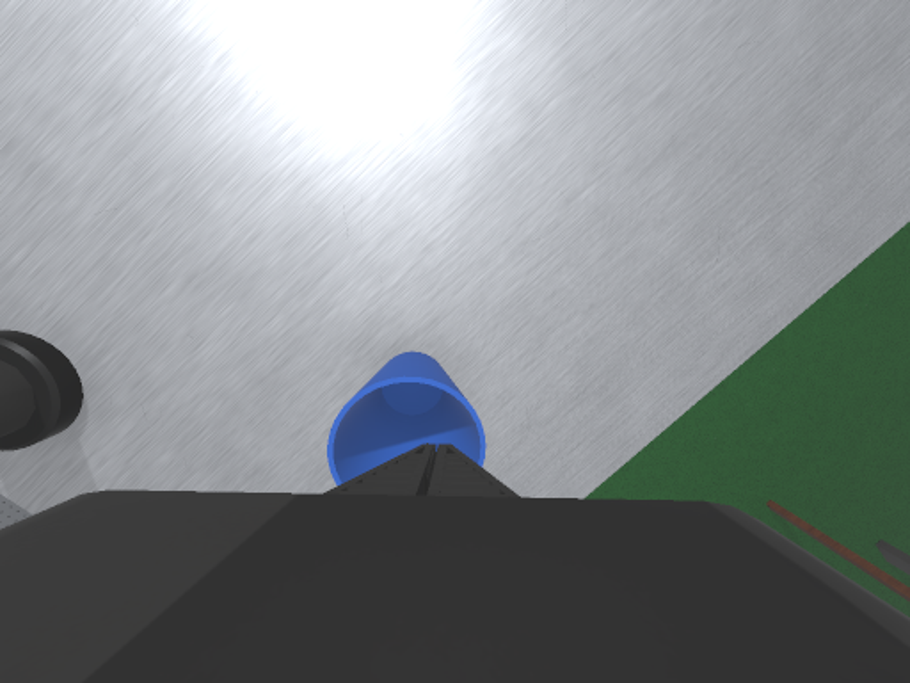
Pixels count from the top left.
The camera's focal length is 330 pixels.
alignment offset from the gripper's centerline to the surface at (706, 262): right 23.0 centimetres and up 11.0 centimetres
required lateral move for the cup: left
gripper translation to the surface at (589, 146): right 11.3 centimetres, up 19.8 centimetres and forward 14.0 centimetres
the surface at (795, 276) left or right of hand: right
